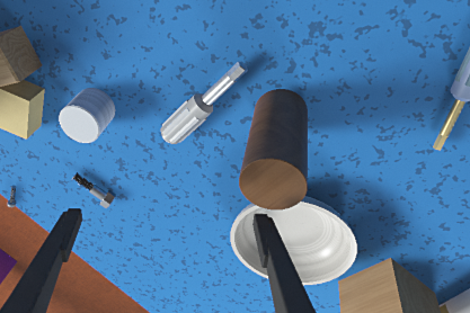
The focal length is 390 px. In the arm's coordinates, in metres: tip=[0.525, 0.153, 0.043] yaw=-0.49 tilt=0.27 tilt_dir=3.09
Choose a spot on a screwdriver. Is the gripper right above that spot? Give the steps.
Screwdriver: pixel (198, 107)
Going straight down, the gripper lands at: (207, 118)
Error right in the image ≈ -0.004 m
Error up in the image ≈ 0.017 m
Image right, in the arm's axes = (cos(yaw), sin(yaw)) = (cos(-0.49), sin(-0.49)) = (0.882, -0.471)
Image up, in the arm's axes = (-sin(yaw), cos(yaw)) = (0.471, 0.882)
Move = error right × image right + error up × image up = -0.004 × (0.882, -0.471) + 0.017 × (0.471, 0.882) = (0.004, 0.017) m
Target = tip + move = (0.525, 0.153) + (0.004, 0.017) = (0.529, 0.170) m
Length of the move = √(0.004² + 0.017²) = 0.017 m
Lined up (within 0.02 m)? 0.017 < 0.02, so yes
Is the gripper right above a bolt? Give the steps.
Bolt: pixel (96, 190)
Going straight down, the gripper lands at: (207, 118)
Error right in the image ≈ -0.086 m
Error up in the image ≈ -0.081 m
Image right, in the arm's axes = (cos(yaw), sin(yaw)) = (cos(-0.49), sin(-0.49)) = (0.882, -0.471)
Image up, in the arm's axes = (-sin(yaw), cos(yaw)) = (0.471, 0.882)
Move = error right × image right + error up × image up = -0.086 × (0.882, -0.471) + (-0.081) × (0.471, 0.882) = (-0.114, -0.031) m
Target = tip + move = (0.525, 0.153) + (-0.114, -0.031) = (0.411, 0.122) m
Length of the move = √((-0.114)² + (-0.031)²) = 0.118 m
Lined up (within 0.02 m)? 0.118 ≥ 0.02, so no
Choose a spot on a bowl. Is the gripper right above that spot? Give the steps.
Bowl: pixel (302, 238)
Going straight down, the gripper lands at: (207, 118)
Error right in the image ≈ 0.080 m
Error up in the image ≈ -0.089 m
Image right, in the arm's axes = (cos(yaw), sin(yaw)) = (cos(-0.49), sin(-0.49)) = (0.882, -0.471)
Image up, in the arm's axes = (-sin(yaw), cos(yaw)) = (0.471, 0.882)
Move = error right × image right + error up × image up = 0.080 × (0.882, -0.471) + (-0.089) × (0.471, 0.882) = (0.029, -0.116) m
Target = tip + move = (0.525, 0.153) + (0.029, -0.116) = (0.554, 0.037) m
Length of the move = √(0.029² + (-0.116)²) = 0.120 m
Lined up (within 0.02 m)? 0.120 ≥ 0.02, so no
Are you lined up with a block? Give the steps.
Block: pixel (12, 107)
Going straight down, the gripper lands at: (207, 118)
Error right in the image ≈ -0.137 m
Error up in the image ≈ -0.005 m (measured parallel to the ground, though from here the point appears above the landing spot)
Image right, in the arm's axes = (cos(yaw), sin(yaw)) = (cos(-0.49), sin(-0.49)) = (0.882, -0.471)
Image up, in the arm's axes = (-sin(yaw), cos(yaw)) = (0.471, 0.882)
Move = error right × image right + error up × image up = -0.137 × (0.882, -0.471) + (-0.005) × (0.471, 0.882) = (-0.123, 0.060) m
Target = tip + move = (0.525, 0.153) + (-0.123, 0.060) = (0.402, 0.213) m
Length of the move = √((-0.123)² + 0.060²) = 0.137 m
Lined up (within 0.02 m)? 0.137 ≥ 0.02, so no
